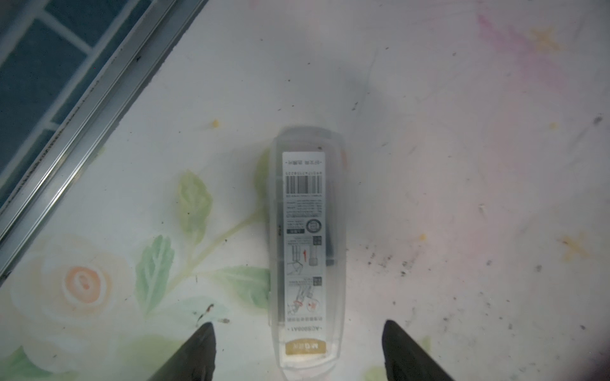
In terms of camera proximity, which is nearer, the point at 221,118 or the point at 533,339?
the point at 221,118

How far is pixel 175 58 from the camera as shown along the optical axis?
0.432 ft

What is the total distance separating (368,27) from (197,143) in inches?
5.12

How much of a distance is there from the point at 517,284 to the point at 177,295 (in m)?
0.236

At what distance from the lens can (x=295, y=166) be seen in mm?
127

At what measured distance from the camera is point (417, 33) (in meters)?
0.140

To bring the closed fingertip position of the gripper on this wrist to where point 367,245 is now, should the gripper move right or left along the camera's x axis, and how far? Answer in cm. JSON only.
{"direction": "right", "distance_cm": 4.8}

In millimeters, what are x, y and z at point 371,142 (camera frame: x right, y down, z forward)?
(49, -40, 141)

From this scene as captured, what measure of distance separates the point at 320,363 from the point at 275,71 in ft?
0.584

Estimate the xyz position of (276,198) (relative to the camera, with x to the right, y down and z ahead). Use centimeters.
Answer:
(-1.3, -0.4, 12.9)

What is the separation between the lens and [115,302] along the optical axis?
5.29 inches

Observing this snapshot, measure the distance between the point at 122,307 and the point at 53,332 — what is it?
4.4 centimetres

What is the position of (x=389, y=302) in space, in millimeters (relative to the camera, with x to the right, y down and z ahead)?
(63, 62, 147)

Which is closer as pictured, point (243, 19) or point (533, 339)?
point (243, 19)

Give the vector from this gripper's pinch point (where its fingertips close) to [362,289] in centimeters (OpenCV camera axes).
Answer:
(4.5, 0.2, 5.1)

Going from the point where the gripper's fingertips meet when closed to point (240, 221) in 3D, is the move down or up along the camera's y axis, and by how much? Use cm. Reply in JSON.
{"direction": "up", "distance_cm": 4.2}

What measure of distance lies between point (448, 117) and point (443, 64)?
0.033m

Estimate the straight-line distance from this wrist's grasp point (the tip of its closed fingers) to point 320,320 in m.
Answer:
0.040

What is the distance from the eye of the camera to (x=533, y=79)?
14.7cm

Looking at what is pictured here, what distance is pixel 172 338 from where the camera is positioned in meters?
0.137

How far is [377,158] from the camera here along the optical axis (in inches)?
5.59

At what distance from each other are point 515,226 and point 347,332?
13.8 cm

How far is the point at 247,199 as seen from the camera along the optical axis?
0.137m

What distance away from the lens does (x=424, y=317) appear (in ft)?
0.490
